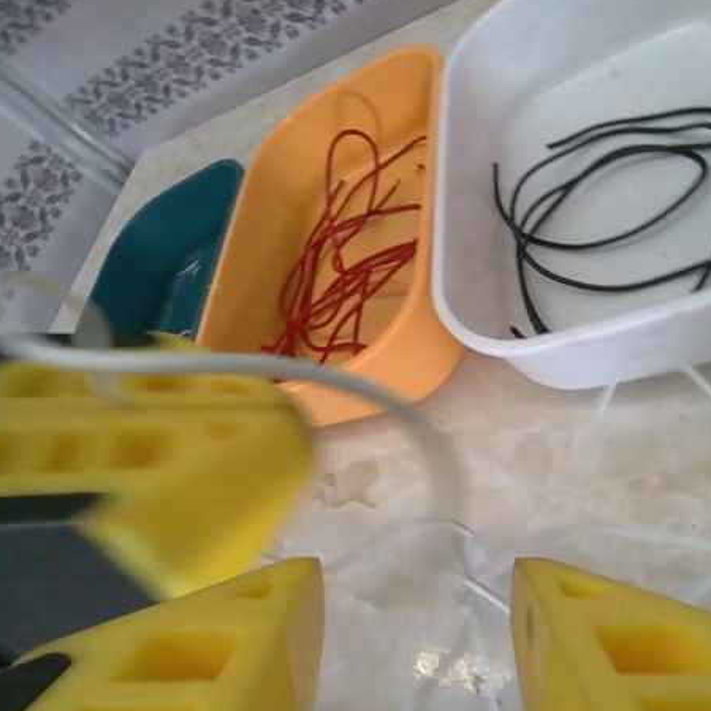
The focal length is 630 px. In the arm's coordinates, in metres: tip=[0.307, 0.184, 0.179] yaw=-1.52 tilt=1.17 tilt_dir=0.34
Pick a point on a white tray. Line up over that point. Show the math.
White tray: pixel (635, 339)
Where the gripper would land: (699, 701)
Offset right in the picture ≈ 0.020 m, after correcting for the viewing angle (in raw pixels, the point is left of the landing spot)
Offset up in the picture ≈ 0.108 m
Picture right, in the arm's axes = (cos(yaw), sin(yaw)) = (cos(-1.52), sin(-1.52)) = (0.051, -0.999)
Picture up, in the arm's axes = (-sin(yaw), cos(yaw)) = (0.999, 0.051)
Move = offset right · picture right + offset up · picture up = 0.020 · (0.051, -0.999) + 0.108 · (0.999, 0.051) = (0.109, -0.014) m
Target = tip + move = (0.307, 0.184) + (0.109, -0.014) = (0.416, 0.170) m
Distance to move = √(0.109² + (-0.014)²) = 0.110 m
Lined up before the move (within 0.02 m)? 0.110 ≥ 0.02, so no
